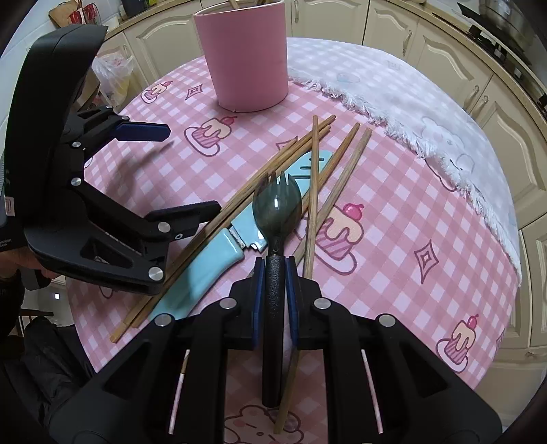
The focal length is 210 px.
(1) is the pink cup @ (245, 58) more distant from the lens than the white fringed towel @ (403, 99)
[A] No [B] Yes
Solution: [A]
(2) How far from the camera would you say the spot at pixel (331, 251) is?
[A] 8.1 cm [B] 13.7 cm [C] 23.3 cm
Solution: [B]
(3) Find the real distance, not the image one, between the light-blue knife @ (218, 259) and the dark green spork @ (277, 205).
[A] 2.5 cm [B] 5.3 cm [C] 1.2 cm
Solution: [B]
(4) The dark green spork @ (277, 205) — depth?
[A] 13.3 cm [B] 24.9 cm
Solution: [A]
